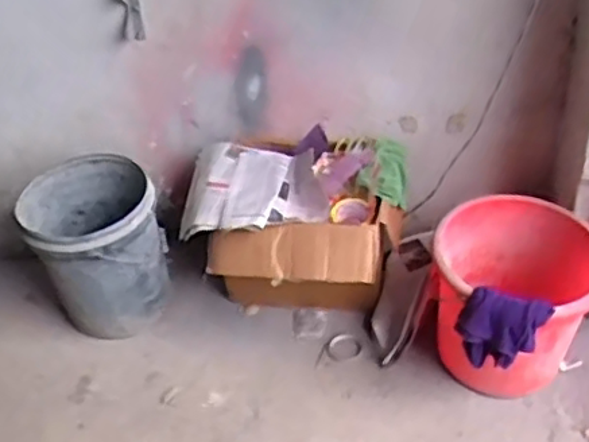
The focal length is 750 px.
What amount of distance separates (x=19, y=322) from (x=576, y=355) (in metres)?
1.485

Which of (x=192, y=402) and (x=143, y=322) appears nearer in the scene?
(x=192, y=402)

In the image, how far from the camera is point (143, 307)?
2.028 meters

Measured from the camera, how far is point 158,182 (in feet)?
7.543

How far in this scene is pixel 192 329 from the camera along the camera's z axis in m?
2.030

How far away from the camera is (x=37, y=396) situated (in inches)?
73.28

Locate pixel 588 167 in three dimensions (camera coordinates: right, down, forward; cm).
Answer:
(69.3, -12.6, 176.2)

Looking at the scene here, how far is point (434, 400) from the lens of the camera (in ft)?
5.941

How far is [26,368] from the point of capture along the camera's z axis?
6.252 ft

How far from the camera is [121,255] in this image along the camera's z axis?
1.756m

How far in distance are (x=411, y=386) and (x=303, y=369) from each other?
26.9 centimetres

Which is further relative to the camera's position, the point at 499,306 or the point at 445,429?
the point at 445,429

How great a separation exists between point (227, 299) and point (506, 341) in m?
0.818

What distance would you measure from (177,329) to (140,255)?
1.059 feet

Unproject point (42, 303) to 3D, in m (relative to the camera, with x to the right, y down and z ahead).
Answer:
(-0.734, 0.241, 2.221)

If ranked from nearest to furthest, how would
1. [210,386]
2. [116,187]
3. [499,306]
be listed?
[499,306] < [210,386] < [116,187]

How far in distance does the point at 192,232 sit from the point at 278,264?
22.0cm

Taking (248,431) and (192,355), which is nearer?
(248,431)

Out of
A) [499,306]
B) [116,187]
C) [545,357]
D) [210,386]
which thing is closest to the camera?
[499,306]

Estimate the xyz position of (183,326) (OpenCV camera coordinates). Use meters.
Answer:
(-0.297, 0.285, 2.042)

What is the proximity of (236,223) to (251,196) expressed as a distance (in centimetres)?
17.7

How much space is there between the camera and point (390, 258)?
83.52 inches

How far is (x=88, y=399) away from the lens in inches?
73.85
